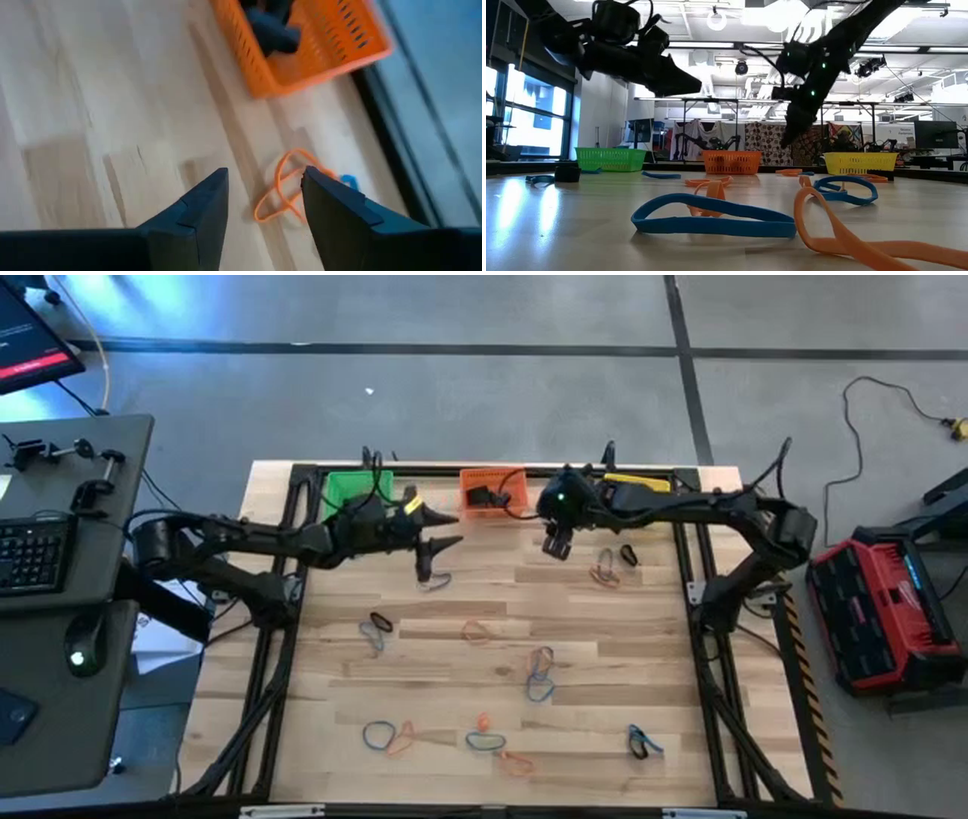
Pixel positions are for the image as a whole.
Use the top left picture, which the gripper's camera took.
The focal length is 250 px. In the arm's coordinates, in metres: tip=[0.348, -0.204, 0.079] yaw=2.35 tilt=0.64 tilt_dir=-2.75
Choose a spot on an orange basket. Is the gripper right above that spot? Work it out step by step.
Orange basket: at (324, 38)
Where the gripper would land: (229, 183)
Gap right in the picture ≈ 0.087 m
Gap up in the picture ≈ 0.136 m
Picture right, in the arm's axes = (cos(yaw), sin(yaw)) = (cos(2.35), sin(2.35)) = (-0.703, 0.711)
Picture up, in the arm's axes = (-sin(yaw), cos(yaw)) = (-0.711, -0.703)
Move = gap right × picture right + gap up × picture up = 0.087 × (-0.703, 0.711) + 0.136 × (-0.711, -0.703) = (-0.158, -0.034) m
Target = tip + move = (0.348, -0.204) + (-0.158, -0.034) = (0.190, -0.238) m
Length of the move = √((-0.158)² + (-0.034)²) = 0.162 m
Lined up (within 0.02 m)? 0.162 ≥ 0.02, so no
